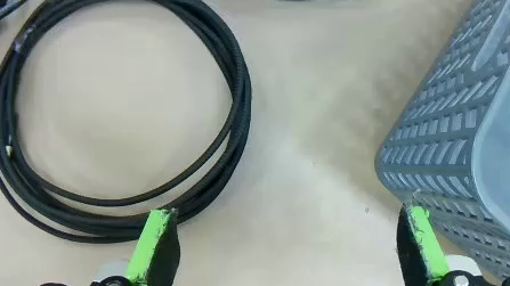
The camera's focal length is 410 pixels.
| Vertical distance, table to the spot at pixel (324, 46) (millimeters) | 0 |
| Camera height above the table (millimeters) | 253 |
